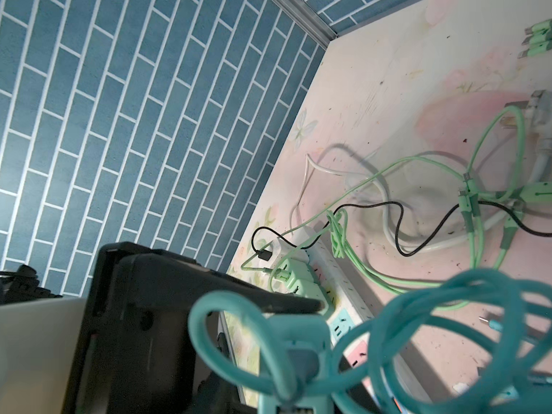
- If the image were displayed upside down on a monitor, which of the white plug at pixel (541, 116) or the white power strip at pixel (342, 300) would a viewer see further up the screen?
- the white power strip
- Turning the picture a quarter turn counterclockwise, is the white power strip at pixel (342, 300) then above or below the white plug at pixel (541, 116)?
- below
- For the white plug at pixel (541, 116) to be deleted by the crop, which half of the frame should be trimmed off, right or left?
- right
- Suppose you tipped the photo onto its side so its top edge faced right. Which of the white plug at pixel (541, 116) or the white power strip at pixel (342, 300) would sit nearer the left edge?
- the white power strip
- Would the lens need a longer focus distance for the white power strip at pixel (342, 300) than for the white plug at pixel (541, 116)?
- yes
